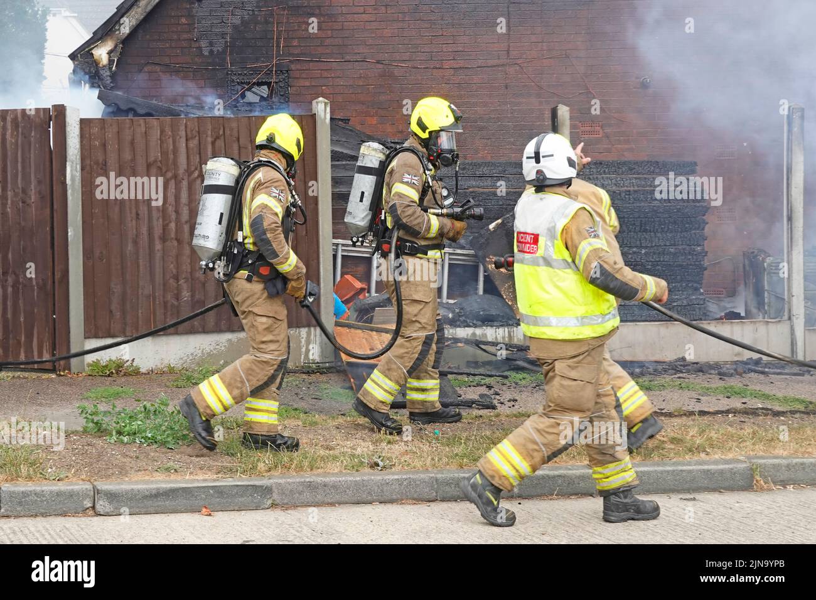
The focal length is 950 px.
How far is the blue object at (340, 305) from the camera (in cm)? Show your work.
Opposite edges: (336, 293), (337, 319)
True span ≈ 24.9 cm
Span in the image = √((337 - 336)² + (319 - 293)²) = 26 px
Depth = focal length × true span / span in the image = 950 × 24.9 / 26 = 909.8 cm
